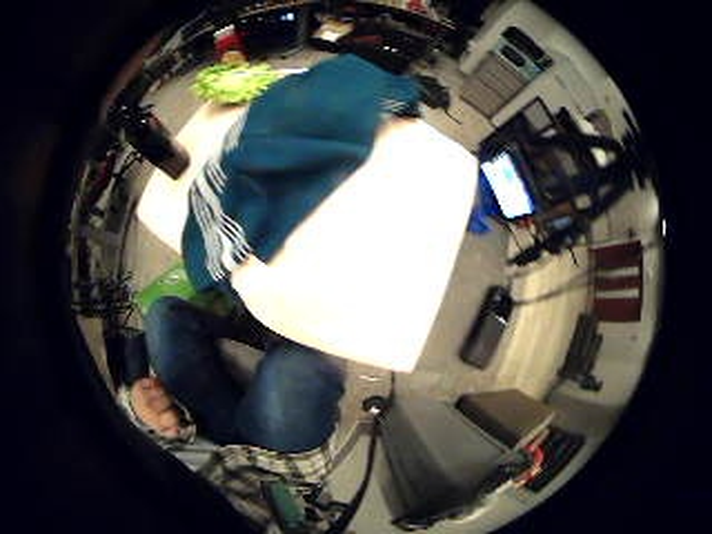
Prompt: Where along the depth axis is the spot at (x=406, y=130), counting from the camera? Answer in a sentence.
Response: The camera sees the spot at (x=406, y=130) at a depth of 25.7 cm.

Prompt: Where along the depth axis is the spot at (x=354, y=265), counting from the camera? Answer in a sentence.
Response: The camera sees the spot at (x=354, y=265) at a depth of 22.2 cm.

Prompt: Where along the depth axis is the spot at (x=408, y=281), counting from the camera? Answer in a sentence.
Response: The camera sees the spot at (x=408, y=281) at a depth of 23.3 cm.

